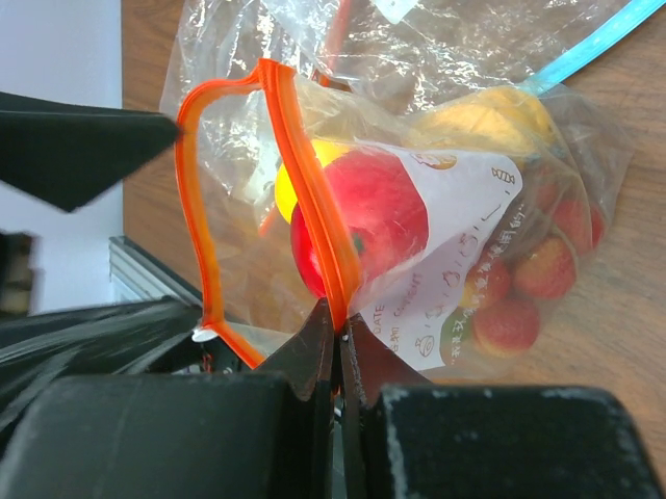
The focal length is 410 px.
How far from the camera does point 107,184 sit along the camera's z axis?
19.0 centimetres

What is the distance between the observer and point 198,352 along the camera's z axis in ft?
2.006

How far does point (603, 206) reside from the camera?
10.73 inches

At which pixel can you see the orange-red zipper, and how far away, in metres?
(313, 199), 0.115 metres

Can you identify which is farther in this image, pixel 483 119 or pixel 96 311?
pixel 483 119

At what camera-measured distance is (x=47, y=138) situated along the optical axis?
0.539ft

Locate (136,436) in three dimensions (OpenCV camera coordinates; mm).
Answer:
(-15, 13, 30)

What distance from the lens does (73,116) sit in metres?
0.162

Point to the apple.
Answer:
(364, 222)

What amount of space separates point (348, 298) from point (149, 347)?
70mm

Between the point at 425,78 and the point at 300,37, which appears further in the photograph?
the point at 300,37

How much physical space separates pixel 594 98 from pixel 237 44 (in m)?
0.338

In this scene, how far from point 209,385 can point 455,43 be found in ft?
1.035

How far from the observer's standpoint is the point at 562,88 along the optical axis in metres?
0.270

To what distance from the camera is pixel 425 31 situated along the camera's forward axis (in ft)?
0.962

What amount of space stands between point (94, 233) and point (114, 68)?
291mm

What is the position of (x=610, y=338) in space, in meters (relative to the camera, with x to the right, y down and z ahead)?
(0.196, 0.060, 0.295)

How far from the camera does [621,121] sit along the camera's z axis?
0.866ft

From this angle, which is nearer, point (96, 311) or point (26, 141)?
point (96, 311)
